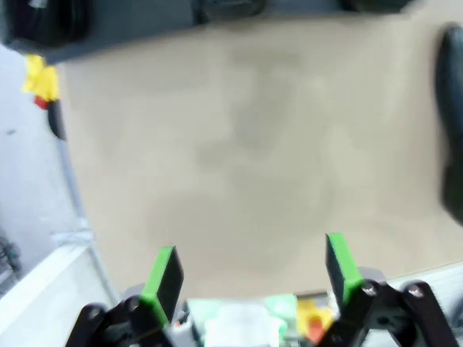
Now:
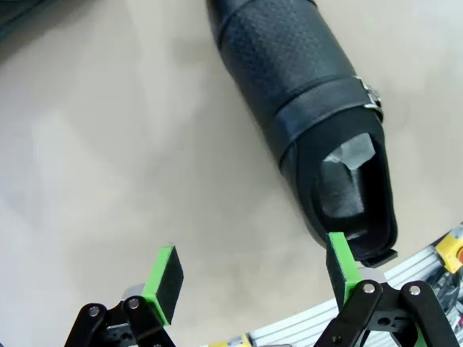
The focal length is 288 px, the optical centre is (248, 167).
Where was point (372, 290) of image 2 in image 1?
on the gripper
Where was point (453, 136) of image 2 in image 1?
out of view
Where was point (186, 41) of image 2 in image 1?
[414, 82]
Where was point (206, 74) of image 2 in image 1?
[419, 105]
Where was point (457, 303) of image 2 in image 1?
out of view
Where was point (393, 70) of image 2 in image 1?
out of view
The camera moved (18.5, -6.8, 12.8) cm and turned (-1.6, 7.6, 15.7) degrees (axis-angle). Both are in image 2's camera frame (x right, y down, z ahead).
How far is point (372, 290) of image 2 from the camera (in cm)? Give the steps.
Match in image 1: it moves with the camera, so can't triangulate
Depth ≈ 9.0 cm
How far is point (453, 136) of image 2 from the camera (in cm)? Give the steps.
Match in image 1: out of view, so can't triangulate
Depth ≈ 27.8 cm
